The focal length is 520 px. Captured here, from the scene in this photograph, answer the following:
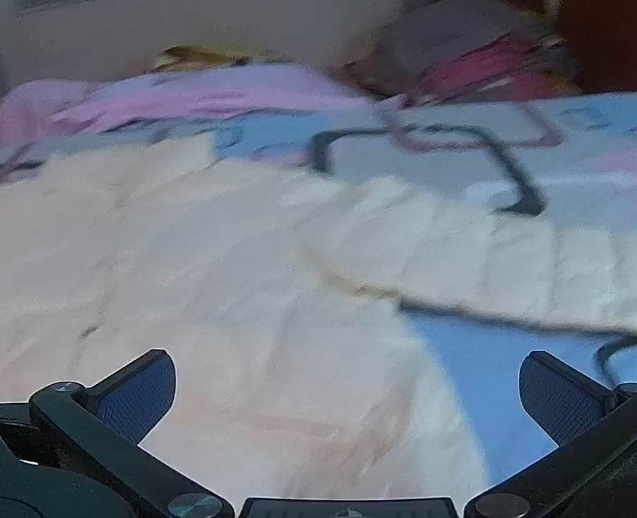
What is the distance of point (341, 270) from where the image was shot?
397 mm

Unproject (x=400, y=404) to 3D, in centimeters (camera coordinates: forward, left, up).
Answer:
(27.7, -4.4, -8.0)

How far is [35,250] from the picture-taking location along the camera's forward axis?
44.2cm

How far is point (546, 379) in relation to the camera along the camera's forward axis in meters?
0.113

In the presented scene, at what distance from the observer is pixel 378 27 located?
186.5 centimetres

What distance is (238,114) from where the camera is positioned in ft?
2.750

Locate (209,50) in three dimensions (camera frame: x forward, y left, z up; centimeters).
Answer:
(162.0, 37.1, 68.4)

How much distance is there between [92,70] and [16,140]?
838 mm

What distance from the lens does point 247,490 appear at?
0.826ft

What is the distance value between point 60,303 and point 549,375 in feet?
1.244

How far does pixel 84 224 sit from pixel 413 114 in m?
0.473

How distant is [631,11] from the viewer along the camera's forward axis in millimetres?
1150

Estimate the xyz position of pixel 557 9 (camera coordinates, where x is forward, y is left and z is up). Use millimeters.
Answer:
(1475, -791, 829)

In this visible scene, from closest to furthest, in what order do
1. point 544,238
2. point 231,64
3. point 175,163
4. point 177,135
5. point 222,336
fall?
point 222,336 → point 544,238 → point 175,163 → point 177,135 → point 231,64

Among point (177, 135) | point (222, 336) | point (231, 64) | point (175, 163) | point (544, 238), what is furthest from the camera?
point (231, 64)

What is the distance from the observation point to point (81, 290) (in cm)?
40.1

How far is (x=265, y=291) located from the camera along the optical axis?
0.380 m

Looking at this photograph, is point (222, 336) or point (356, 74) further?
point (356, 74)

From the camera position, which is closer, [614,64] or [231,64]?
[614,64]

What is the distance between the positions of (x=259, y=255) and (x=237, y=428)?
0.552ft

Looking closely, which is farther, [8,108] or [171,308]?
[8,108]

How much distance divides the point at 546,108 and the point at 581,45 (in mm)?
917

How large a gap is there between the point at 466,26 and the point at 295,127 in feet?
3.373
